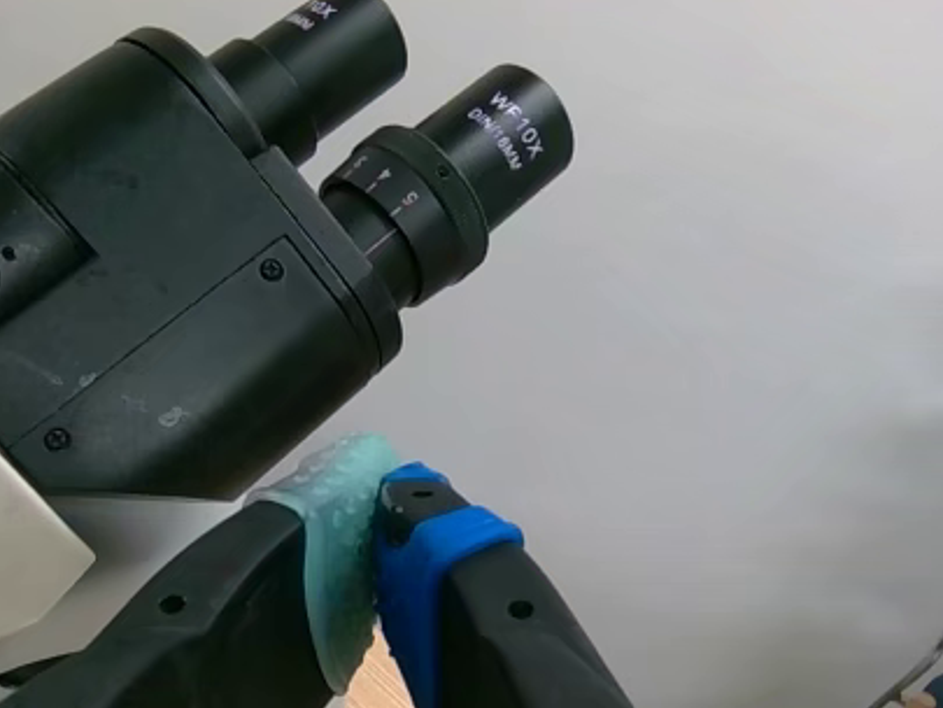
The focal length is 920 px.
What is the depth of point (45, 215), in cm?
15.3
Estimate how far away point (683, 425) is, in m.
1.16
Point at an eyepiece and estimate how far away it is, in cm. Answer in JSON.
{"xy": [331, 57], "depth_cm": 21.1}
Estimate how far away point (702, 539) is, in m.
1.27
